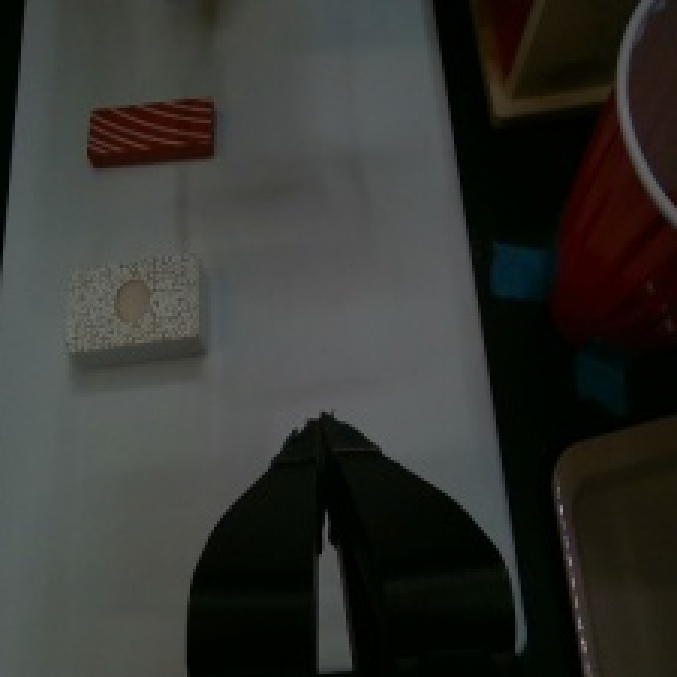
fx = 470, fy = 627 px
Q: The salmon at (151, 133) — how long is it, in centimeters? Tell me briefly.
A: Best guess, 7.4 cm.
